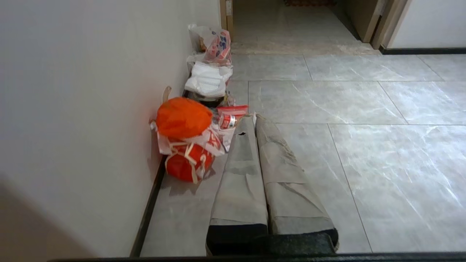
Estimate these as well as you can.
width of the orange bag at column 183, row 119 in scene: 19.0 cm
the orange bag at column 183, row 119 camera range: 79.3 cm
